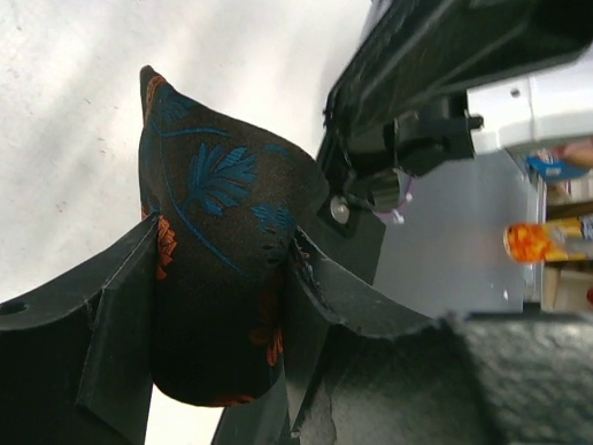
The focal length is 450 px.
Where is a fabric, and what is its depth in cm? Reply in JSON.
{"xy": [231, 189], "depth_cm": 11.6}
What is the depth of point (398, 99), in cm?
11.2
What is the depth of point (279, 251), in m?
0.115
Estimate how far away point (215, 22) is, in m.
0.440
